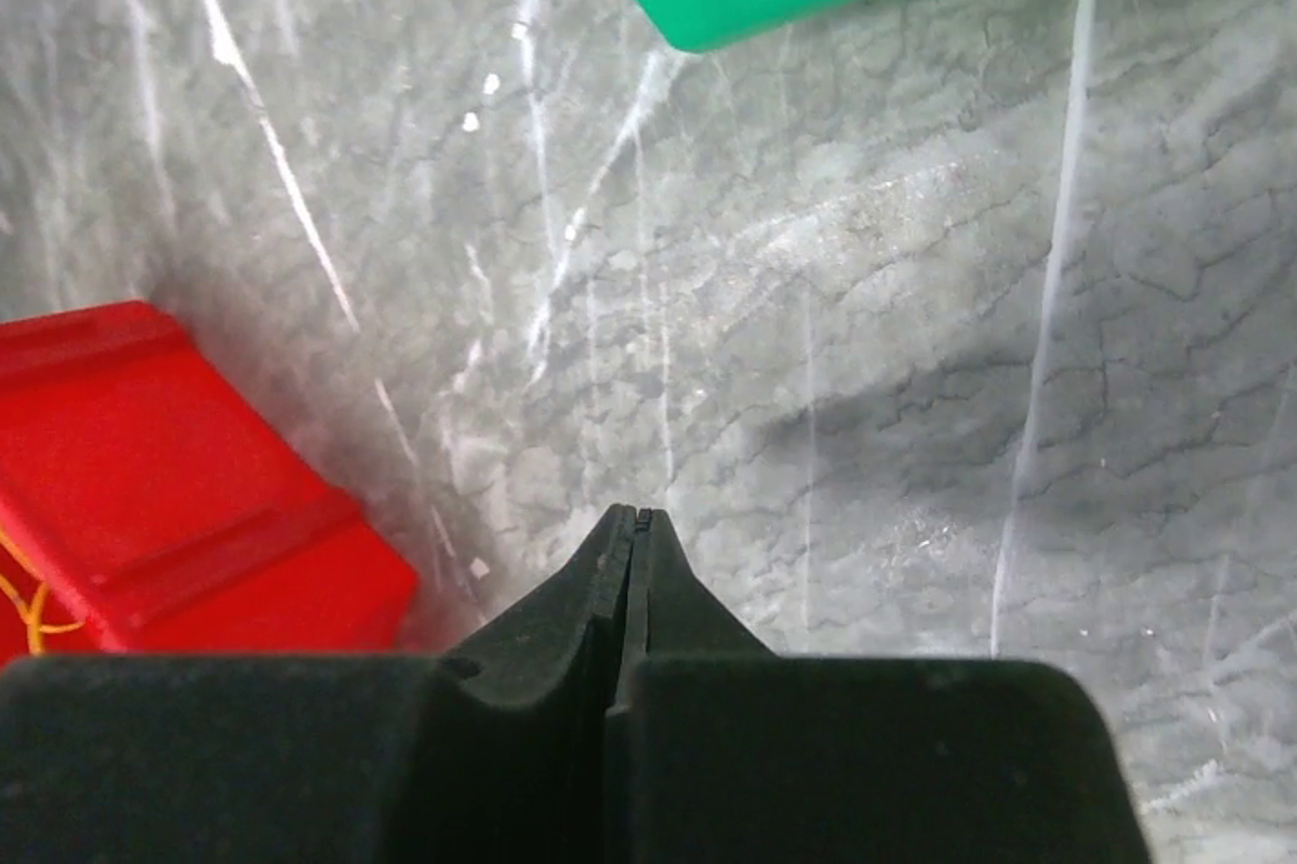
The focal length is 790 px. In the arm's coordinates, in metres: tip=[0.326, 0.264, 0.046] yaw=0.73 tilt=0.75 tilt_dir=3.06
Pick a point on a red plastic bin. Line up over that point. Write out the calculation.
Red plastic bin: pixel (190, 537)
Where the gripper would land: (721, 464)
Error right in the picture ≈ -0.127 m
Error up in the picture ≈ -0.030 m
Picture right, in the arm's axes = (cos(yaw), sin(yaw)) = (cos(0.73), sin(0.73)) = (0.745, 0.667)
Picture up, in the arm's axes = (-sin(yaw), cos(yaw)) = (-0.667, 0.745)
Move = error right × picture right + error up × picture up = -0.127 × (0.745, 0.667) + (-0.030) × (-0.667, 0.745) = (-0.075, -0.107) m
Target = tip + move = (0.326, 0.264) + (-0.075, -0.107) = (0.251, 0.157) m
Distance to move = √((-0.075)² + (-0.107)²) = 0.131 m
Already lined up (within 0.02 m)? 0.131 ≥ 0.02, so no
